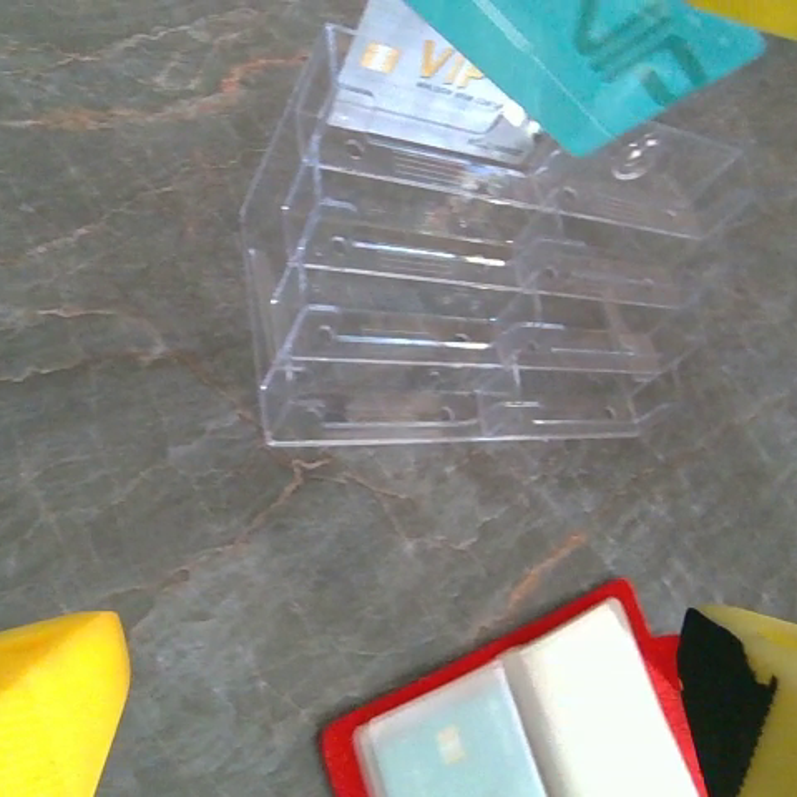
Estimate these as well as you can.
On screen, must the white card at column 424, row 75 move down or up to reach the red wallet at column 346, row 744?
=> down
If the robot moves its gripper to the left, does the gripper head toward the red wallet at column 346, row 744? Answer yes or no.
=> yes
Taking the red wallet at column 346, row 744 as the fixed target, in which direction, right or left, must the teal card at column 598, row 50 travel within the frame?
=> left
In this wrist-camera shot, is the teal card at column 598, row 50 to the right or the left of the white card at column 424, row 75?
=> right
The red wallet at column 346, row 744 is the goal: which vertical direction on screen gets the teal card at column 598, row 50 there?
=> down
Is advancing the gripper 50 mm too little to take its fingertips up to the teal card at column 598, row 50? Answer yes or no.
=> yes
